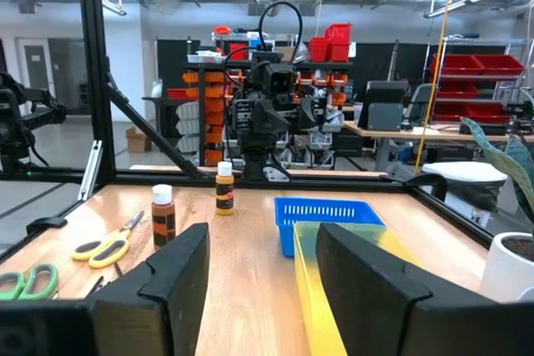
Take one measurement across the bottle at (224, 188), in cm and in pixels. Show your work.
Physical size ≈ 10.0 cm
Opposite edges: (224, 162), (224, 215)
Apparent size = 215 - 162 = 53 px
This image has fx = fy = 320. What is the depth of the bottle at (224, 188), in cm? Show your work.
Distance = focal length · physical size / apparent size = 320 · 10.0 / 53 = 60.4 cm
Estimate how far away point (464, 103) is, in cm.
349.5
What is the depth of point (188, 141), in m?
3.199
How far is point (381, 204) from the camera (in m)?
0.691
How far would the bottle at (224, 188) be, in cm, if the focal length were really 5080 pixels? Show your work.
Distance = focal length · physical size / apparent size = 5080 · 10.0 / 53 = 958.5 cm
